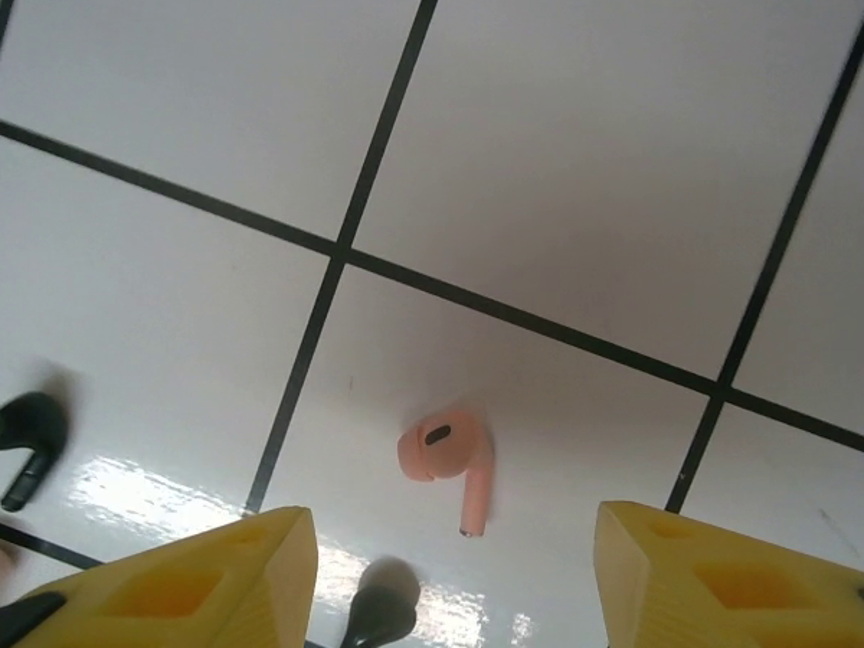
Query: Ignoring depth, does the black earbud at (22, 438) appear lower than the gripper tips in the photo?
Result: no
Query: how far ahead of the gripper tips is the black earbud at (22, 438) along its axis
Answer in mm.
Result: 42
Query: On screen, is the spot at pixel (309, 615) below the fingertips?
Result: yes
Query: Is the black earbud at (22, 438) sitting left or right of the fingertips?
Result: left
